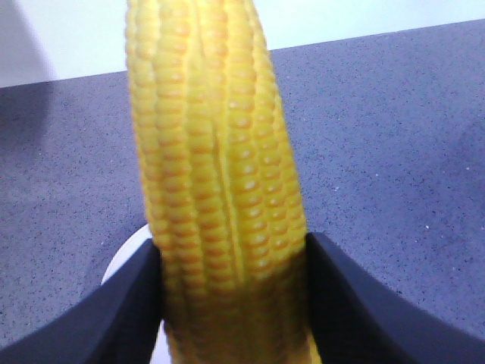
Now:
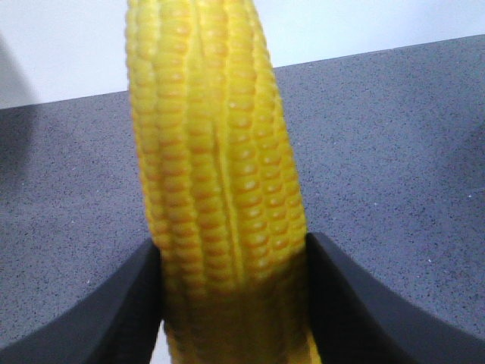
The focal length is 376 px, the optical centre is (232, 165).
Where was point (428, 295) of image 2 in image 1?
[425, 258]
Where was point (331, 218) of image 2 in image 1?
[334, 188]
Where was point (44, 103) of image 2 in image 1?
[60, 80]
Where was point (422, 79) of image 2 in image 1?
[425, 60]
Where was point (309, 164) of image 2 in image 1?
[314, 138]
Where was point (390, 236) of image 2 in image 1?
[390, 204]
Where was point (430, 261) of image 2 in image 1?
[427, 227]
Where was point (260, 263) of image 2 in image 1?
moved
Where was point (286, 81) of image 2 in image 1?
[293, 61]
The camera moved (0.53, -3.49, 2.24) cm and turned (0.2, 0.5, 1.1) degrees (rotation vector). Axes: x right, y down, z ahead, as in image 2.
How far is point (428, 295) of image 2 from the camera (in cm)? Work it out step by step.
In image 1: (425, 258)
Lens distortion: small
Without the rotation = (425, 258) rotated by (-0.2, -0.5, -1.1) degrees = (423, 255)
Disparity in y = 255 - 295 = -40 px
Pixels from centre = 255 - 165 = 90 px
Depth = (focal length * move down - pixels from centre * move ahead) / disparity = (376 * (-3.49) - 90 * 2.24) / (-40) = (-1312.24 - 201.6) / (-40) = -1513.84 / (-40) = 37.8 cm
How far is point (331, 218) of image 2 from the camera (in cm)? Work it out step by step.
In image 1: (334, 188)
Lens distortion: small
Without the rotation = (334, 188) rotated by (-0.2, -0.5, -1.1) degrees = (331, 187)
Disparity in y = 187 - 218 = -31 px
Pixels from centre = 187 - 165 = 22 px
Depth = (focal length * move down - pixels from centre * move ahead) / disparity = (376 * (-3.49) - 22 * 2.24) / (-31) = (-1312.24 - 49.28) / (-31) = -1361.52 / (-31) = 43.9 cm
